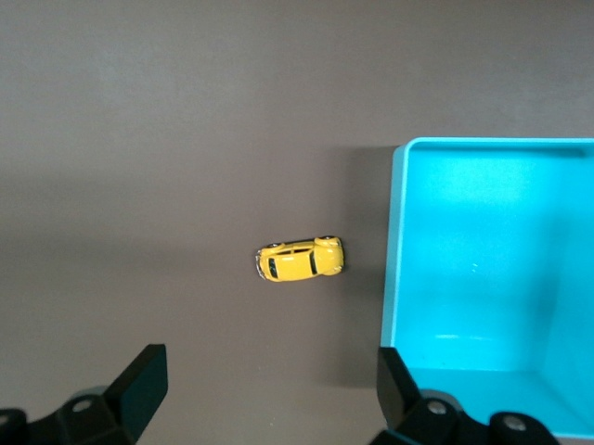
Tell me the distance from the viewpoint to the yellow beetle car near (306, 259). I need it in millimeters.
Around 432 millimeters.
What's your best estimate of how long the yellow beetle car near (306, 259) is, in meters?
Around 0.111 meters.
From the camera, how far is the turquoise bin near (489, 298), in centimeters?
Around 46.5 centimeters.
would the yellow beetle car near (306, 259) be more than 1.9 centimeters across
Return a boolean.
True
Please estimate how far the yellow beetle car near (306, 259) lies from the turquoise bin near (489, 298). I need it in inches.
Around 9.7 inches.
